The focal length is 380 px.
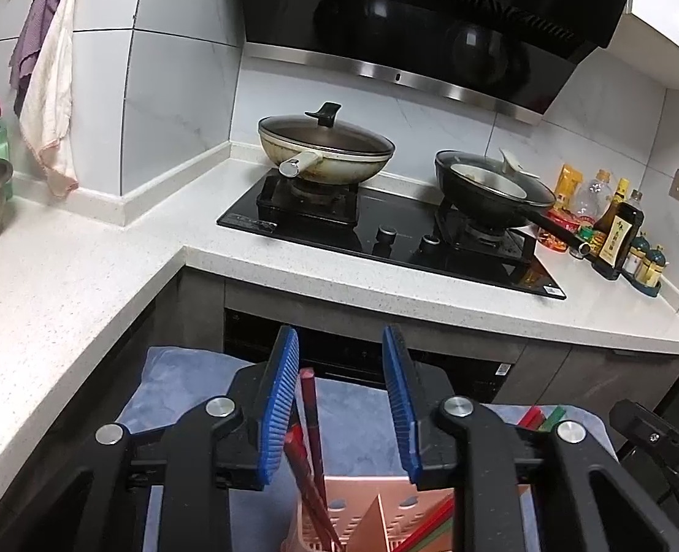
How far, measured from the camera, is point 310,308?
2.198 ft

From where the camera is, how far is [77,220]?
0.59 meters

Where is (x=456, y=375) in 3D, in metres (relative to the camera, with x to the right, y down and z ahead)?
(0.238, 0.207, 0.734)

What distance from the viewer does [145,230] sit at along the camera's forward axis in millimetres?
625

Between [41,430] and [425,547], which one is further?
[41,430]

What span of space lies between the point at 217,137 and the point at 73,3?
2.006ft

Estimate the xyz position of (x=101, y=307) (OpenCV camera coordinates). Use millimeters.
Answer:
(-317, 50, 433)

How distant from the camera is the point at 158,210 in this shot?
2.302ft

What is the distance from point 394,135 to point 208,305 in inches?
28.82

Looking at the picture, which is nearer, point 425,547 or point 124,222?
point 425,547

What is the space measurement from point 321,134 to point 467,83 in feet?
1.54

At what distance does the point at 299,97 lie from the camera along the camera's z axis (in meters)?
1.03

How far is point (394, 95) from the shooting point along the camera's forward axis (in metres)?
1.00

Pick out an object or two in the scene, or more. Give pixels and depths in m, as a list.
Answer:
- white counter (50, 305): 0.399 m
- black hob (394, 238): 0.752 m

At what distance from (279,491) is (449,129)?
103.3cm

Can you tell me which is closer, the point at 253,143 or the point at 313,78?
the point at 313,78

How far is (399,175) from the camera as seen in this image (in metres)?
1.12

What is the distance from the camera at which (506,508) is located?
0.180ft
